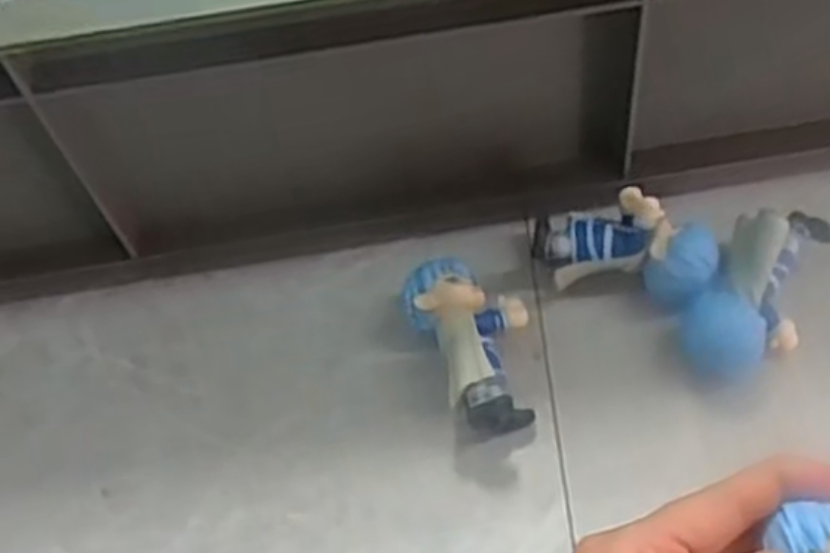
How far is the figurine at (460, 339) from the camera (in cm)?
36.7
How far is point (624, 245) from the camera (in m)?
0.362
